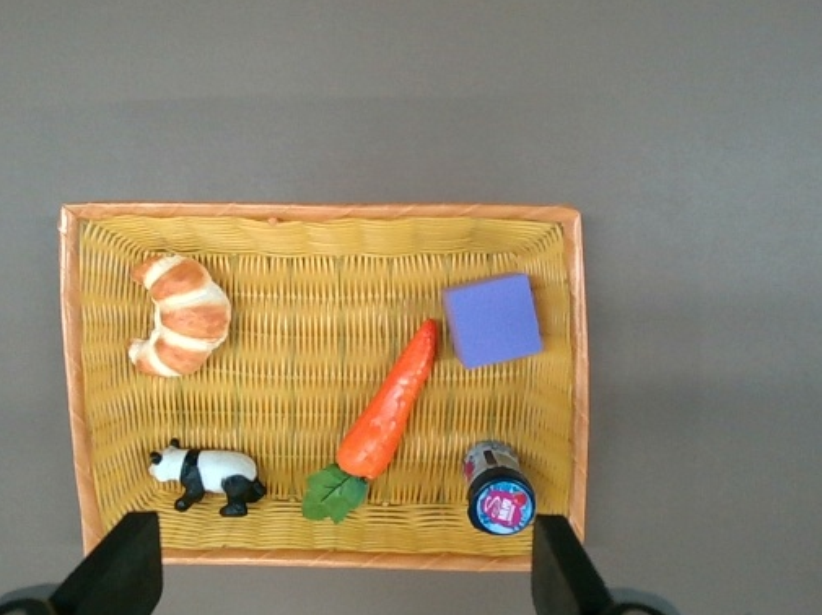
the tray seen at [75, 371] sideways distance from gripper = 229 mm left
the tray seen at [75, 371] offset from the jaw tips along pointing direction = 319 mm
